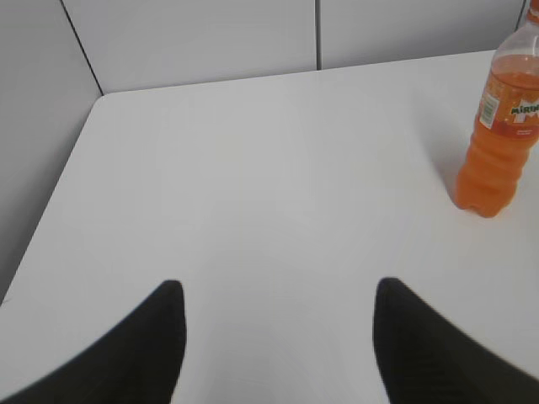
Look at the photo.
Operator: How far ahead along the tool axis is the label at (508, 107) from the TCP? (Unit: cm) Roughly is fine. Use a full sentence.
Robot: The along-axis distance from the fingertips to the label at (508, 107) works out to 28 cm.
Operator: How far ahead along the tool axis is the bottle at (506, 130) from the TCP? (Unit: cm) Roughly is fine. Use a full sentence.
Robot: The along-axis distance from the fingertips to the bottle at (506, 130) works out to 29 cm.
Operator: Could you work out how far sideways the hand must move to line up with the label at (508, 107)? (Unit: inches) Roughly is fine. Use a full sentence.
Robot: The side offset from the fingertips to the label at (508, 107) works out to 8 in right.
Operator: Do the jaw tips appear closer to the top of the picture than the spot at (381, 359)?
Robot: Yes.
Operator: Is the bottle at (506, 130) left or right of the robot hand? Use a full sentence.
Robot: Relative to my fingers, the bottle at (506, 130) is on my right.
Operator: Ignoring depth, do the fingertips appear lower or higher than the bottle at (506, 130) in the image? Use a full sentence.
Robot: In the image, the fingertips appear lower than the bottle at (506, 130).
